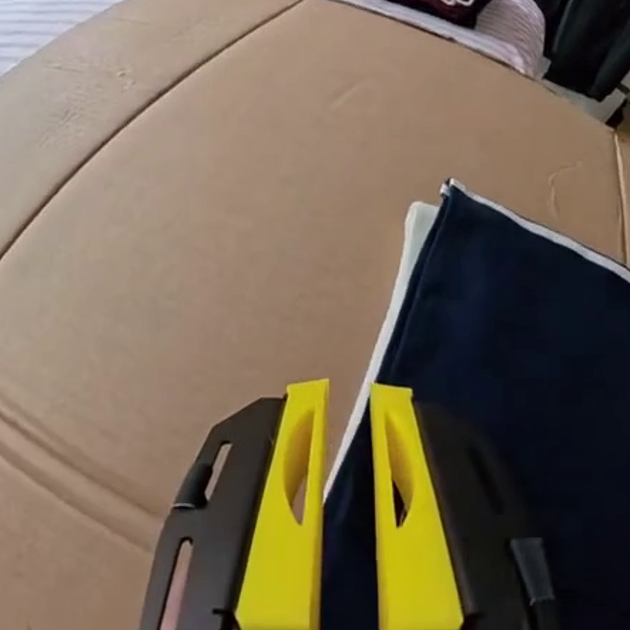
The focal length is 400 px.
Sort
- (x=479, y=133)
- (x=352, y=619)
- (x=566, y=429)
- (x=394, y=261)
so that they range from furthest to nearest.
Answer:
1. (x=479, y=133)
2. (x=394, y=261)
3. (x=566, y=429)
4. (x=352, y=619)

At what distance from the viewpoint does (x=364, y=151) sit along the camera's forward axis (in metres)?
0.57

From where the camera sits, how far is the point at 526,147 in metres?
0.64

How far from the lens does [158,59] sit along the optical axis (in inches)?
26.40

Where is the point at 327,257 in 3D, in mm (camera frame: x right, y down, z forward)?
(14, -69, 479)

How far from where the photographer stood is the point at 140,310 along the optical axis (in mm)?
424

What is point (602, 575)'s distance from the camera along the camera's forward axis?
30.3 centimetres

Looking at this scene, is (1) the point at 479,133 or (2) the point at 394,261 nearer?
(2) the point at 394,261

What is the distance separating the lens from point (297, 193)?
52.5cm

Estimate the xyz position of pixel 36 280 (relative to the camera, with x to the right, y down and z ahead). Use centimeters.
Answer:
(-34.0, -5.5, 42.9)

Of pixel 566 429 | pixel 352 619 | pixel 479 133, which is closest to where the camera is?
pixel 352 619

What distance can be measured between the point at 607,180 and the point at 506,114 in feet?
0.78

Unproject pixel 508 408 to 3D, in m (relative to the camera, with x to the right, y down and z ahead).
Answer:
(0.201, 0.092, 0.378)

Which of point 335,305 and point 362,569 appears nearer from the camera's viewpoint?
point 362,569

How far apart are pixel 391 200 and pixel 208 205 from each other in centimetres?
23.7

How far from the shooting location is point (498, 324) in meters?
0.42

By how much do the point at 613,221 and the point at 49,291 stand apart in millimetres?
867

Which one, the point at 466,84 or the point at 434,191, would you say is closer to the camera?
the point at 434,191

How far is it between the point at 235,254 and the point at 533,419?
0.38m

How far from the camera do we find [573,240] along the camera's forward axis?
19.70 inches

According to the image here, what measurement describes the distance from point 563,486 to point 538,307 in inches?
8.46

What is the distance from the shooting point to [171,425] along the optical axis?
14.55 inches

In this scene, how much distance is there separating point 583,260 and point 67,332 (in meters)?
0.66
